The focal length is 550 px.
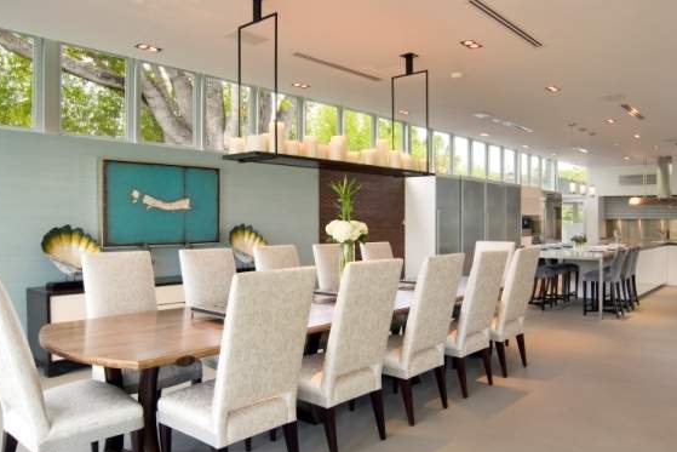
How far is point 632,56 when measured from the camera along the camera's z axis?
15.8ft

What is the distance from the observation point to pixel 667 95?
6.23 m

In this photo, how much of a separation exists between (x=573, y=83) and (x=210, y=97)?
12.7 feet

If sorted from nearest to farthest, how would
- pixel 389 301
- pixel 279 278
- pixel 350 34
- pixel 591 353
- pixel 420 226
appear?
1. pixel 279 278
2. pixel 389 301
3. pixel 350 34
4. pixel 591 353
5. pixel 420 226

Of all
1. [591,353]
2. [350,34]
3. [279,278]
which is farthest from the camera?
[591,353]

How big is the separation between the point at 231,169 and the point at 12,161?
2212mm

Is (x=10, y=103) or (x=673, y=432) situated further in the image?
(x=10, y=103)

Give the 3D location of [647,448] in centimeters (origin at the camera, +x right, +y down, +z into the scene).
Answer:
(169, 122, 306)

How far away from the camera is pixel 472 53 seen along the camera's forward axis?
4830 mm

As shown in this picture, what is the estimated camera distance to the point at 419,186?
8.75 meters

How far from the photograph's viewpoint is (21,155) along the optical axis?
4706mm

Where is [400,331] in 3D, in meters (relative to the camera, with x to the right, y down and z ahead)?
(0.56, 0.96, 5.06)

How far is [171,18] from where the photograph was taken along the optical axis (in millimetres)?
4045

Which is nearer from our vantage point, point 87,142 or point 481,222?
point 87,142

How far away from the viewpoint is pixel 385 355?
3.41 m

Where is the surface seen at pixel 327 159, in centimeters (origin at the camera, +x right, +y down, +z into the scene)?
(-8, -48, 402)

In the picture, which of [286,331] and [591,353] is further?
[591,353]

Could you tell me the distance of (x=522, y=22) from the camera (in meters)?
4.07

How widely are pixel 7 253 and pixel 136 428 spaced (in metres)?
3.00

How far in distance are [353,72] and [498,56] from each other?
54.7 inches

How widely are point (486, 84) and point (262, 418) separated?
457cm

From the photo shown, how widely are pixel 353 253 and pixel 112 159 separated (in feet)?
8.87

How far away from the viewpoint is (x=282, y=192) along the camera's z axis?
6.78 m
